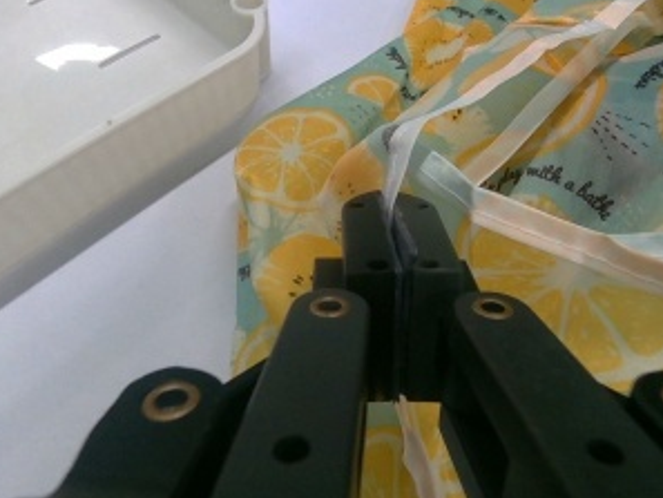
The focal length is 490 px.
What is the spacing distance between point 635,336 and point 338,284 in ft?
0.245

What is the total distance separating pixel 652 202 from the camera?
0.127 m

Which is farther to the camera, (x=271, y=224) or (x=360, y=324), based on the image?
(x=271, y=224)

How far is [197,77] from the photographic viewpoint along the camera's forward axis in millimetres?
193

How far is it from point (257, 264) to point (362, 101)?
0.269 ft

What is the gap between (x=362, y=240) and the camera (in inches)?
3.77

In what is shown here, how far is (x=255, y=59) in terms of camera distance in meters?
0.210

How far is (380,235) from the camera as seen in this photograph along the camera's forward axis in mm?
98

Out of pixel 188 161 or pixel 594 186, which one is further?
pixel 188 161

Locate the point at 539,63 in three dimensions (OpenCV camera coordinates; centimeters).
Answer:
(6.2, -5.5, 14.1)

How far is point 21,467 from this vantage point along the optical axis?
161mm

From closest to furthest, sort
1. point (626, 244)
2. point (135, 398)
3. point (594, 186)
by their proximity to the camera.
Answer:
point (135, 398)
point (626, 244)
point (594, 186)

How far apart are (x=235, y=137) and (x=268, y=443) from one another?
0.193 meters

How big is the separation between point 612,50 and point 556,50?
2.4cm

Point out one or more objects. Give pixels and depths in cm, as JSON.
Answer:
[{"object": "thin pale strap", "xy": [394, 173], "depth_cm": 12.5}]

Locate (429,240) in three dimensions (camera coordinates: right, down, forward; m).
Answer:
(0.019, -0.002, 0.093)

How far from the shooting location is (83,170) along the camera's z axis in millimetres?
182

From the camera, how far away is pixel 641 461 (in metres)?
0.048
